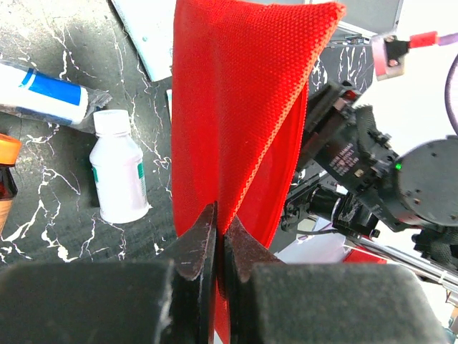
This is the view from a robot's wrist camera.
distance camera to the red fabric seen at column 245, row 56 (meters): 0.092
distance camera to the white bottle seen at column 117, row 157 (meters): 0.240
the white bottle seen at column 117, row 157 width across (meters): 0.042
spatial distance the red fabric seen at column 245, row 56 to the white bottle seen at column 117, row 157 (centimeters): 17.9
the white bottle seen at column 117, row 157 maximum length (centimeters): 10.1
